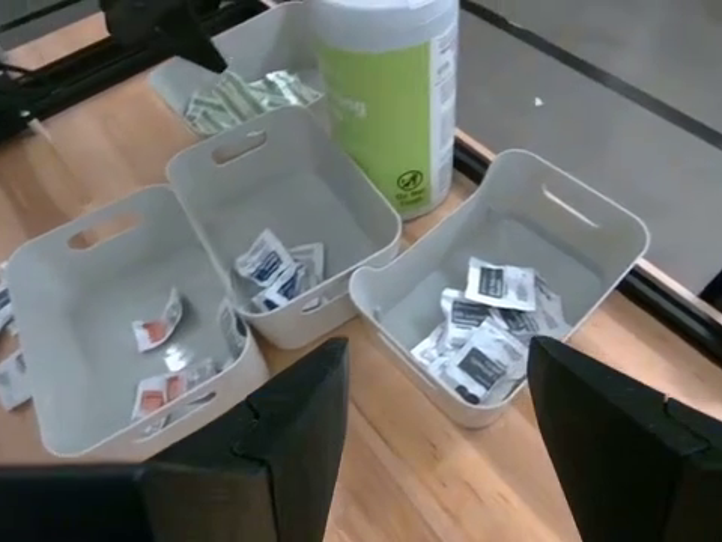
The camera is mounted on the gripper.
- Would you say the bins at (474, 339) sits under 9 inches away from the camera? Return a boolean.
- False
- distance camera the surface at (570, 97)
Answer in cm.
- 178.0 centimeters.
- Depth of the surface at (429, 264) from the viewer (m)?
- 0.418 meters.
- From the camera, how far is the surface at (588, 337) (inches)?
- 15.0 inches.
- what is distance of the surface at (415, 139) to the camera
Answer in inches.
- 15.2 inches.
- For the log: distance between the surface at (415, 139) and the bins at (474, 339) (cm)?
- 16.4 centimeters.
